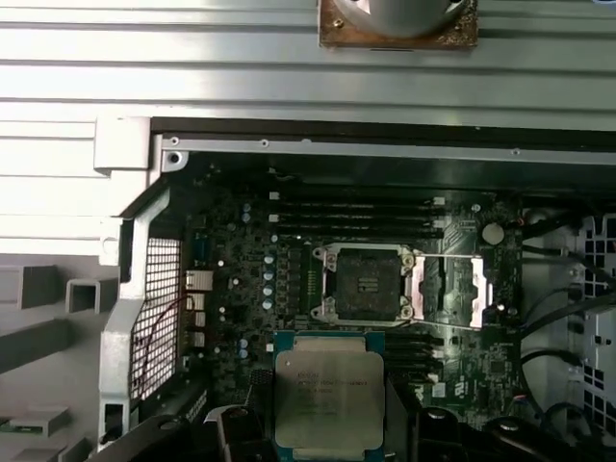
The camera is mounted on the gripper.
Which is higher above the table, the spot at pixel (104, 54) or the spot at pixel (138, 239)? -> the spot at pixel (138, 239)
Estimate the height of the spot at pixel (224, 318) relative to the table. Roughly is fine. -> 3 centimetres
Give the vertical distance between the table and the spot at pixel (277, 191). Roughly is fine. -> 3 centimetres
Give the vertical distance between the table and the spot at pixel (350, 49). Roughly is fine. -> 0 centimetres
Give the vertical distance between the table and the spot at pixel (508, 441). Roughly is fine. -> 27 centimetres
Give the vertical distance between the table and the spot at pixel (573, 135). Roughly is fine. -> 17 centimetres
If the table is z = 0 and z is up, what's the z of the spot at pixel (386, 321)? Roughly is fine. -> 2 centimetres
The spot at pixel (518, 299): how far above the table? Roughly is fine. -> 2 centimetres
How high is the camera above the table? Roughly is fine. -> 38 centimetres
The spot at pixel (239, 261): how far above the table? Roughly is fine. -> 2 centimetres
